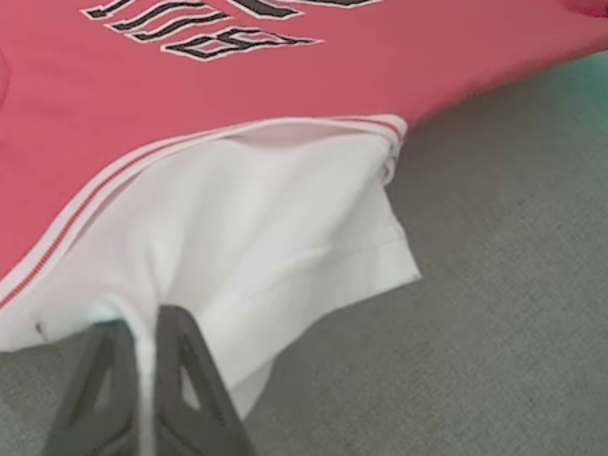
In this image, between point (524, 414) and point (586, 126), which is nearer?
point (524, 414)

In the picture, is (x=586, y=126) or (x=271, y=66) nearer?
(x=271, y=66)

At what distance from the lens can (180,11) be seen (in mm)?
313

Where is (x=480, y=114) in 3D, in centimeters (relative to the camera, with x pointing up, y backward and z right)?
(5.6, -35.5, 8.4)

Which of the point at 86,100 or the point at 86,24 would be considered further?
the point at 86,24

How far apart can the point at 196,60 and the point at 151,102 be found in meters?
0.04

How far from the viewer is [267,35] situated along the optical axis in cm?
31.3

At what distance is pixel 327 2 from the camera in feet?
1.16

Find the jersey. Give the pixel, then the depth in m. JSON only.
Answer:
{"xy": [143, 34], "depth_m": 0.290}

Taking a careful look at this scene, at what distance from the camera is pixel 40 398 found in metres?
0.18

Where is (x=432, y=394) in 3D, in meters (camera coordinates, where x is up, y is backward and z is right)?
(-0.059, -0.242, 0.044)

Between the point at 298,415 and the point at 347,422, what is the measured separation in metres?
0.02

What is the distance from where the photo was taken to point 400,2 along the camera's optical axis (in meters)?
0.37

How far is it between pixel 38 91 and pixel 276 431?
6.12 inches

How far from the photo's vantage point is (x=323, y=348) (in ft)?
0.77

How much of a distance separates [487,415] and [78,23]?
0.23 m

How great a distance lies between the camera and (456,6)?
379 mm

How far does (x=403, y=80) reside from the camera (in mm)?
304
